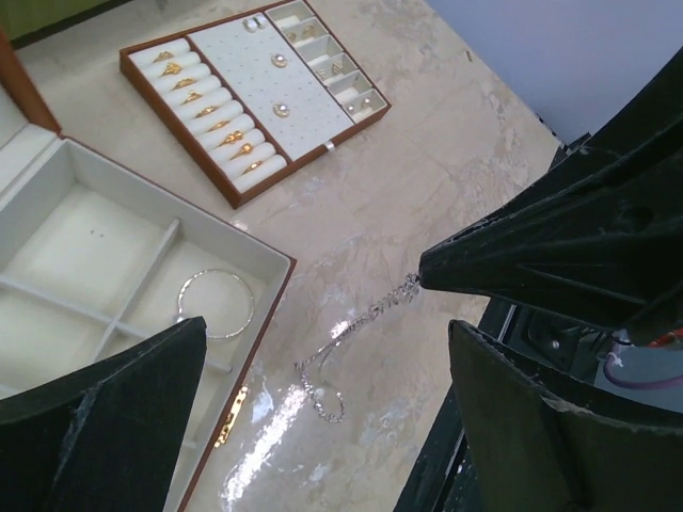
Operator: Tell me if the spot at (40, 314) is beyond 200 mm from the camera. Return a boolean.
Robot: true
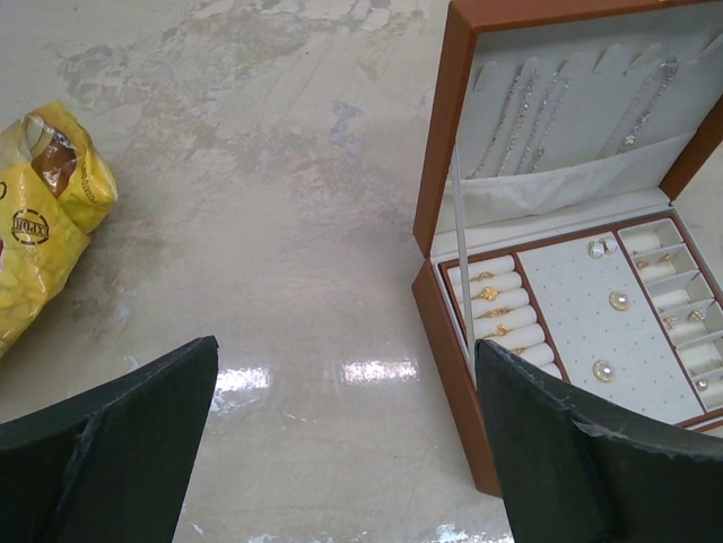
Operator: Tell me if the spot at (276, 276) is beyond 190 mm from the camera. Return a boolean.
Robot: true
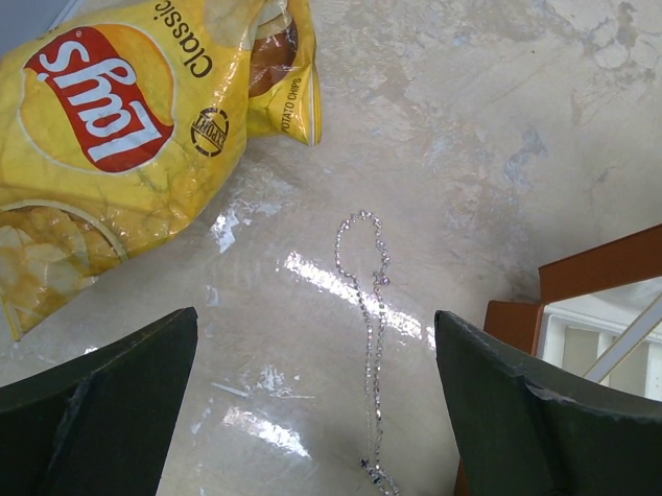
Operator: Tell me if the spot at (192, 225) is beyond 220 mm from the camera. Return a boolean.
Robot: true
